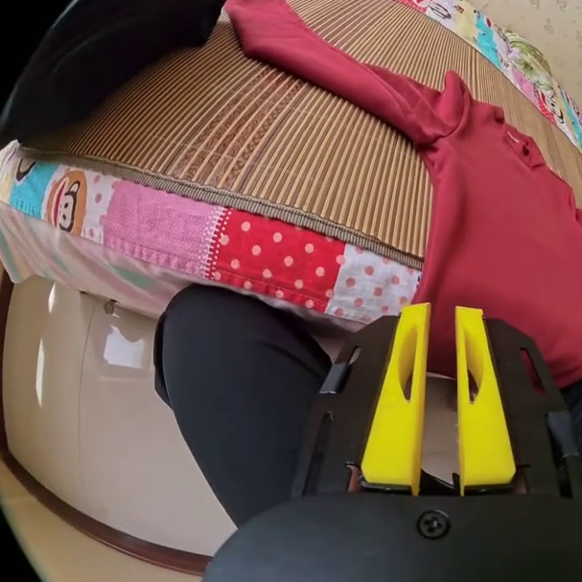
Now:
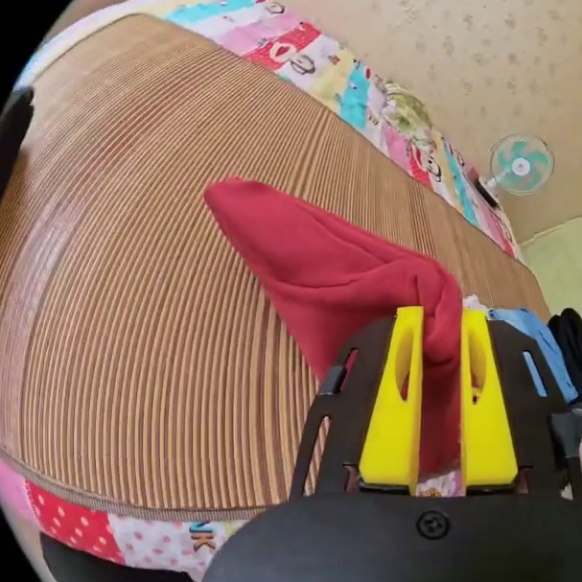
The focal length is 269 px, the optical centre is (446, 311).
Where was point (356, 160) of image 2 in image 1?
[502, 90]
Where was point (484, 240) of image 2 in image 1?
out of view
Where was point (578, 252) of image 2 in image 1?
out of view
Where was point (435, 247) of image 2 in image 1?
[564, 171]
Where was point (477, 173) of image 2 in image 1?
out of view
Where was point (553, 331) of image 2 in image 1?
out of view
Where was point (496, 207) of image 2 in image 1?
out of view
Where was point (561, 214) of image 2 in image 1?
out of view
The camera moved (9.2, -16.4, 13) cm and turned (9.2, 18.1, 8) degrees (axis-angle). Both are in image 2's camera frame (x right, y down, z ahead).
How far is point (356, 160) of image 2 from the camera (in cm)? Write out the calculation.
Same point in image 1: (502, 90)
Lens distortion: too large to triangulate
Depth by eye ≈ 60.1 cm
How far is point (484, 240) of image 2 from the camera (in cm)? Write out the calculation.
Same point in image 1: out of view, so can't triangulate
Depth by eye ≈ 112.7 cm
